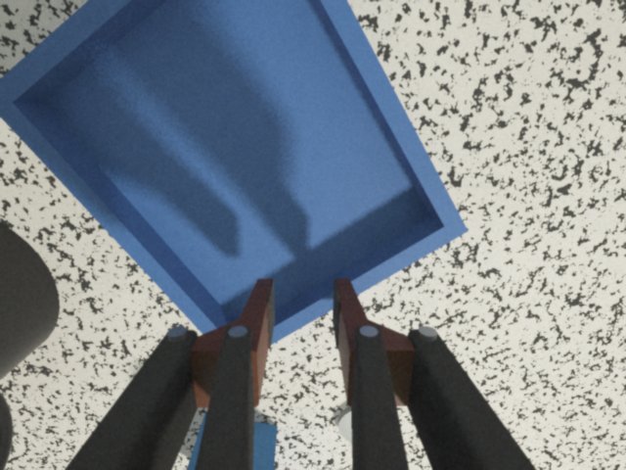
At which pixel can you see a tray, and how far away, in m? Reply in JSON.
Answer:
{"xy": [234, 149], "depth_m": 0.122}

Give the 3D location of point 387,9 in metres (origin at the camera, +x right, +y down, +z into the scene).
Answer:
(0.025, -0.075, 0.111)

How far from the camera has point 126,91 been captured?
11.5 centimetres

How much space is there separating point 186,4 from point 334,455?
8.42 inches

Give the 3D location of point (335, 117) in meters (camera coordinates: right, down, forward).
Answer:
(0.008, -0.042, 0.120)

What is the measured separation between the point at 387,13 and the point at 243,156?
0.069 metres

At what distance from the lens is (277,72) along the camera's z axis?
11.4 centimetres

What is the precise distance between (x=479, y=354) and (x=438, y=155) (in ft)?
0.326

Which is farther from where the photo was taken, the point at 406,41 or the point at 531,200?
the point at 531,200

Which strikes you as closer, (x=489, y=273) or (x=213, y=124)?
(x=213, y=124)

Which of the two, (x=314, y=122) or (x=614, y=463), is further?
(x=614, y=463)

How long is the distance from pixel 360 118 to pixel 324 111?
0.53 inches

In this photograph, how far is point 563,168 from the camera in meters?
0.131

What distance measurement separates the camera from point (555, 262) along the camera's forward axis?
0.476ft

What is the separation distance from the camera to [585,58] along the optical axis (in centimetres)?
11.8

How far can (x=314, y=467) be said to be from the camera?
18.4 cm

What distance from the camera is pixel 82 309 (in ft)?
0.482

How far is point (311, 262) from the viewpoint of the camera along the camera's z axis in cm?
13.9
